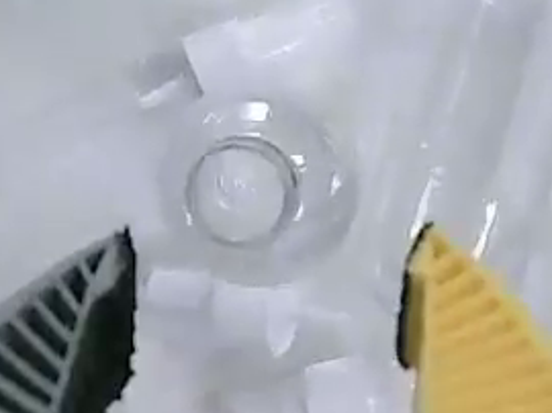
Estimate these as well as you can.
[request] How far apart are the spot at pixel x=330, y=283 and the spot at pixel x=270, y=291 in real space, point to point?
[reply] 1.6 cm
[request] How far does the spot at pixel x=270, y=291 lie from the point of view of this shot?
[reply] 25.9 cm
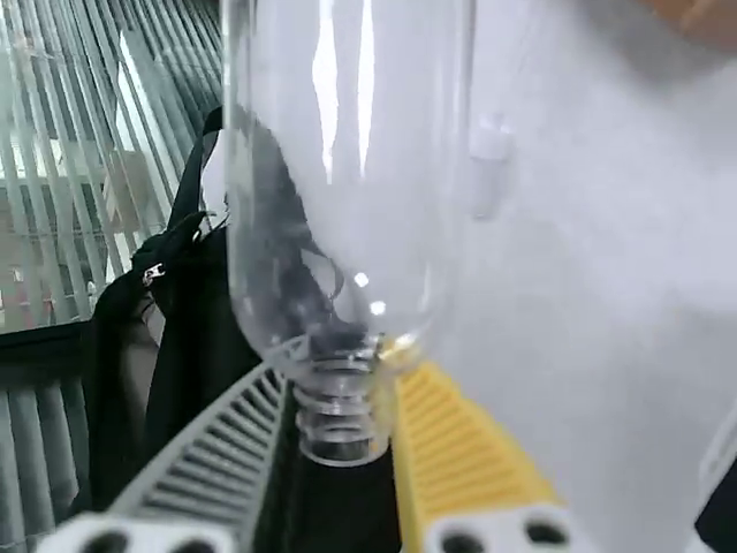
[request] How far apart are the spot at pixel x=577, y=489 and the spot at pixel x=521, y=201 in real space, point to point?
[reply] 15.8 cm
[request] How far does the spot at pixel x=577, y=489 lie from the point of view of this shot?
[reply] 28.1 cm
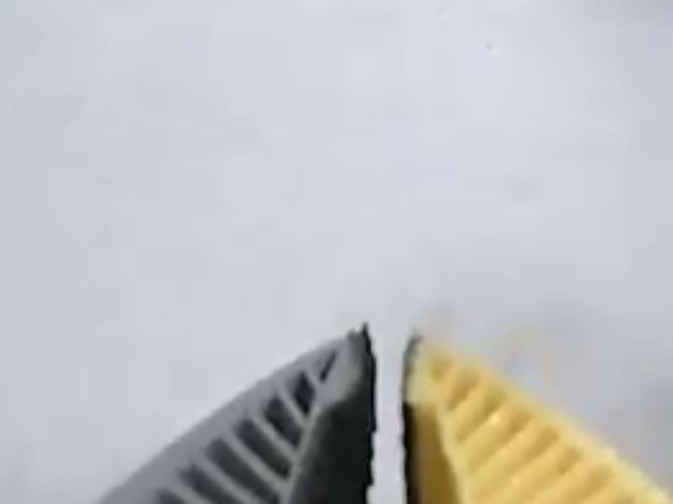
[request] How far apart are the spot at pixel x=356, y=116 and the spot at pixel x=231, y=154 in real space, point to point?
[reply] 3.6 cm
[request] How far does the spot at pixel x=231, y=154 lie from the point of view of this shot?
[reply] 31.8 cm
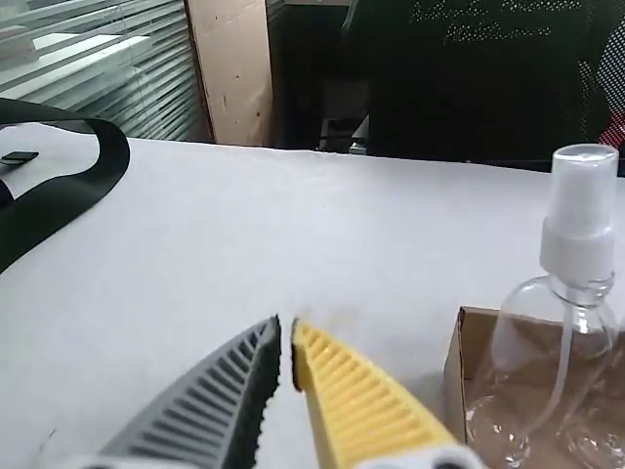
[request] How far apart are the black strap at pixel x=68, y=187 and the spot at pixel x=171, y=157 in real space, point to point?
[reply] 8.5 cm
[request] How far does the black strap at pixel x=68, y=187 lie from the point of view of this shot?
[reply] 33.7 cm
